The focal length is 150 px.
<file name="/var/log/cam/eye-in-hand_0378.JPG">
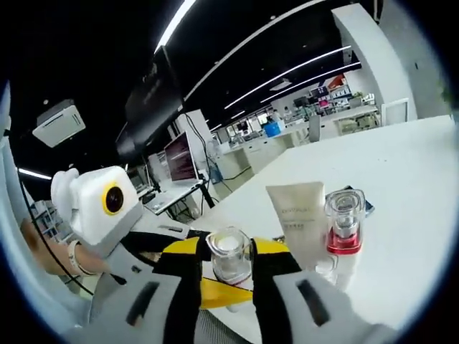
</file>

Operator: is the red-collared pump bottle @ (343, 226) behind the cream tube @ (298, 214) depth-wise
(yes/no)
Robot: No
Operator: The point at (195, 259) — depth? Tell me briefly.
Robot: I'd estimate 7.5 centimeters.
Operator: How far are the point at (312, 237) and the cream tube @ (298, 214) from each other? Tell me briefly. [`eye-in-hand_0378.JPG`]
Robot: Roughly 3.0 centimeters.
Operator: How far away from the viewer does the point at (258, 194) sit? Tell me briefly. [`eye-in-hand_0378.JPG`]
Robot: Roughly 62.1 centimeters.
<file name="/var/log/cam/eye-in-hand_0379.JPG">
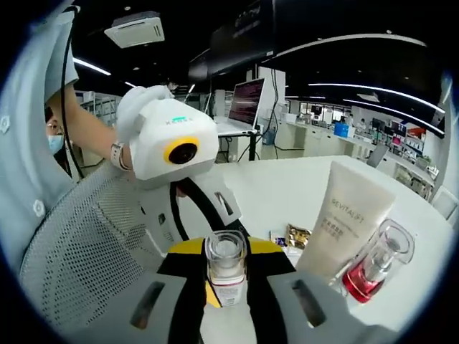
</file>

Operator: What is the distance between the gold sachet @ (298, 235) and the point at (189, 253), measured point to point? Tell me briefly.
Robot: ~24.9 centimeters
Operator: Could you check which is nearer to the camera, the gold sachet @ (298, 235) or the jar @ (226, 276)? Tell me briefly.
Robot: Going with the jar.
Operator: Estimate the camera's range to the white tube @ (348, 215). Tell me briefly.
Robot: 7.9 centimeters or so.
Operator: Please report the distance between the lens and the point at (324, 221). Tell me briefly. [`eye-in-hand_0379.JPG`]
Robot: 9.9 centimeters from the camera.
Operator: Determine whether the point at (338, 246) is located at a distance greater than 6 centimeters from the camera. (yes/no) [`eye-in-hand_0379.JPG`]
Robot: Yes
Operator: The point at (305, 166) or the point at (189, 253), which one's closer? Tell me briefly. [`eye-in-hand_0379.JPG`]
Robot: Going with the point at (189, 253).
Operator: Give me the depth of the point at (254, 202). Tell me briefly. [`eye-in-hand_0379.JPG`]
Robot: It's roughly 37.3 centimeters from the lens.
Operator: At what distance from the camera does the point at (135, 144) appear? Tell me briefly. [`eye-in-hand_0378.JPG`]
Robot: About 89.2 centimeters.
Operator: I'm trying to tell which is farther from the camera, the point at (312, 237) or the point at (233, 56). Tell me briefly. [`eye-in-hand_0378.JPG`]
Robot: That would be the point at (233, 56).
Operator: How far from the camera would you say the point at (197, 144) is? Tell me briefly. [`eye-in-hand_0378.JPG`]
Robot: Estimated at 437.8 centimeters.
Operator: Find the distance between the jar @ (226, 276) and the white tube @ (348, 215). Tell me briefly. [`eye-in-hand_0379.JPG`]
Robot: roughly 9.5 centimeters
